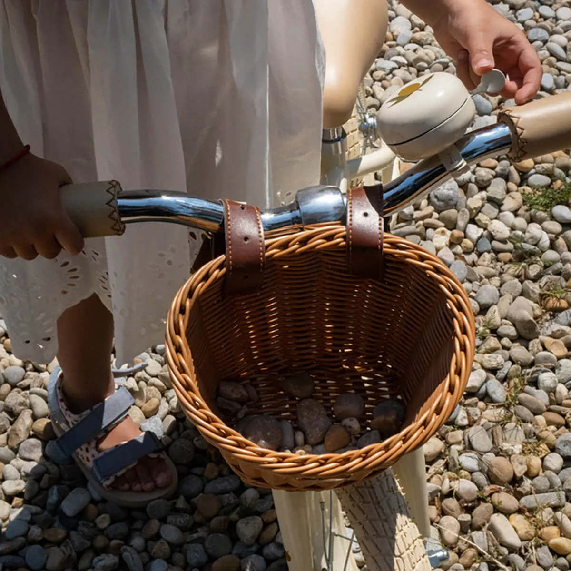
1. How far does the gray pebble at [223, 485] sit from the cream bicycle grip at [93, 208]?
51.5 cm
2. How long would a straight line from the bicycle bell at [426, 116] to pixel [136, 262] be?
31.5 cm
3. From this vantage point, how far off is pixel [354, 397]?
85.1 cm
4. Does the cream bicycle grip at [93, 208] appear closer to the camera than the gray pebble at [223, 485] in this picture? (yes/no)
yes
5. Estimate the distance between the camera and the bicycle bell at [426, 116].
75.7 cm
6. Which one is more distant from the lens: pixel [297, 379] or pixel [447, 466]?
pixel [447, 466]
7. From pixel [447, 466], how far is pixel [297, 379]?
43.2 cm
